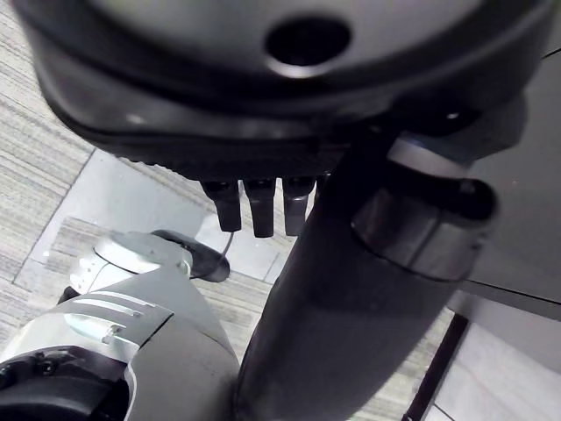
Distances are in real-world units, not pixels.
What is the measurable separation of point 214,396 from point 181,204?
568 millimetres

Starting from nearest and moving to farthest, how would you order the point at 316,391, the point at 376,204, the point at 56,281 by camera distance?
the point at 376,204 → the point at 316,391 → the point at 56,281

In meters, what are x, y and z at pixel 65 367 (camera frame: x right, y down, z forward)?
(-0.087, 0.055, 0.100)

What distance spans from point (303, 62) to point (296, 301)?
5.3 cm

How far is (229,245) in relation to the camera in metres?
0.659

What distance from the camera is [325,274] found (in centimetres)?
6.2

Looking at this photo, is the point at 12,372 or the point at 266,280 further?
the point at 266,280

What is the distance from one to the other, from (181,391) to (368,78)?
0.408ft

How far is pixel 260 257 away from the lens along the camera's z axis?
688 mm

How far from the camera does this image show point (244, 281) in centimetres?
68.2

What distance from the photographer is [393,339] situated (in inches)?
2.50

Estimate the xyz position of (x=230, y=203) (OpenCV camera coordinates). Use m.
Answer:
(-0.035, -0.010, 0.146)

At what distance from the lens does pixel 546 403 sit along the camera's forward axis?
1.812 feet

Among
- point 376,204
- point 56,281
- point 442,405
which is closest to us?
point 376,204

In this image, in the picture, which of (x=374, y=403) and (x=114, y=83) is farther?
(x=374, y=403)

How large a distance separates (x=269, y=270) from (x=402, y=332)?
650 millimetres

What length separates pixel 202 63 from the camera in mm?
49

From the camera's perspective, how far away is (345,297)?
61 mm

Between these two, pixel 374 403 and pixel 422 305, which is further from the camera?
pixel 374 403

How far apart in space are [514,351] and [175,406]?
2.815 ft

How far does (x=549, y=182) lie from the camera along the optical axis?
27.0 centimetres

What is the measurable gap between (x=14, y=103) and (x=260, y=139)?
76.2 cm

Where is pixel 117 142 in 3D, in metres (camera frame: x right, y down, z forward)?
(-0.046, -0.020, 0.069)
